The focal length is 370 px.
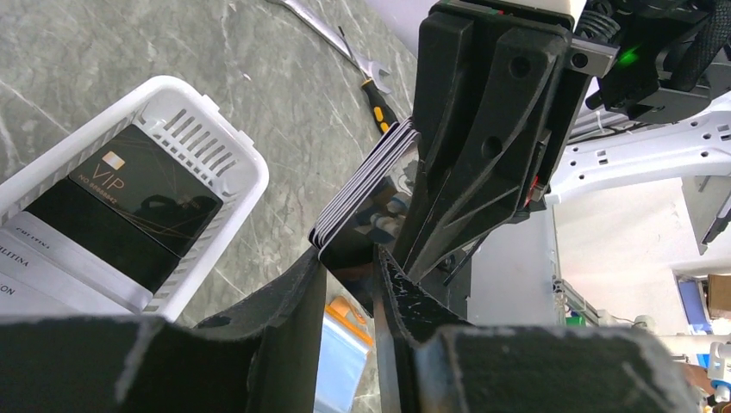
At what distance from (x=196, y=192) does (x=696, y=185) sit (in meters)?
0.948

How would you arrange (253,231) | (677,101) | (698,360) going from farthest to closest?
(698,360)
(253,231)
(677,101)

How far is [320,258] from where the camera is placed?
127 mm

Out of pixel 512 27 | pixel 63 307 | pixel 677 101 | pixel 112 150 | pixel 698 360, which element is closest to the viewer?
pixel 512 27

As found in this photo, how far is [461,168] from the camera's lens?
0.163 meters

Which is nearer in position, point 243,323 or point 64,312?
point 243,323

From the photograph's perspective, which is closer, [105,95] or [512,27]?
[512,27]

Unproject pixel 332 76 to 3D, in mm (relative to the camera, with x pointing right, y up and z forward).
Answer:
(-39, 160, 447)

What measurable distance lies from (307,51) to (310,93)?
2.12 inches

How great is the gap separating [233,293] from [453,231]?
0.191m

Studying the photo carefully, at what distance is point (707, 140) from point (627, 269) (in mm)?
2035

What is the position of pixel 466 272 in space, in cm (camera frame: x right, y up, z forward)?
(15.5, -9.6, 56.3)

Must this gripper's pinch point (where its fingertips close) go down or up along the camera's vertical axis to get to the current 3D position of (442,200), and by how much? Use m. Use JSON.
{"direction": "up", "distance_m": 0.021}

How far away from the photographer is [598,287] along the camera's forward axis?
7.369 feet

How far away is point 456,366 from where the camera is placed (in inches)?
1.25

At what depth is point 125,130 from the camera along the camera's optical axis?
256 millimetres

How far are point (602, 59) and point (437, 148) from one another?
2.75 inches

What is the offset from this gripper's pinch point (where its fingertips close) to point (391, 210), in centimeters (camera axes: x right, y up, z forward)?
(1.7, 1.7, 0.3)

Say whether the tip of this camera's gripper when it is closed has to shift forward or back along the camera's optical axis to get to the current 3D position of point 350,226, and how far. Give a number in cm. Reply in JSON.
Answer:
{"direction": "back", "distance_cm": 2.0}

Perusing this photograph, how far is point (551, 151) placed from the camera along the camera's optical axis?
18.4 cm

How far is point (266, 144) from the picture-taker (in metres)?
0.353

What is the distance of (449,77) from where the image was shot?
0.516 feet

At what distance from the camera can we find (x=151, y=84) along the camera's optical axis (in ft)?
0.795

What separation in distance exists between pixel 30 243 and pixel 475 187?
0.238m

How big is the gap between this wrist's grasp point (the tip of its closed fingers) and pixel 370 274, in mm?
13

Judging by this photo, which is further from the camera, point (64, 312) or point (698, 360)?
point (698, 360)

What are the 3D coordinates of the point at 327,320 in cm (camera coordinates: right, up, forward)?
(-3.4, -10.1, 33.6)
